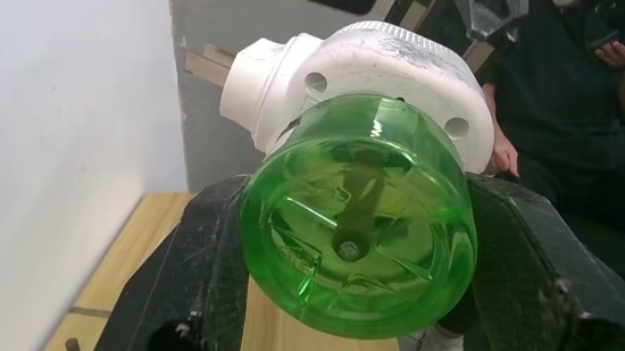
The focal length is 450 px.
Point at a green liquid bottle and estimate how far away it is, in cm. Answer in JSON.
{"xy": [359, 237], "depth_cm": 8.5}
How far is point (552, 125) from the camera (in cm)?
92.0
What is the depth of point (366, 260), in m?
0.087
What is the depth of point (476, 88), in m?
0.112
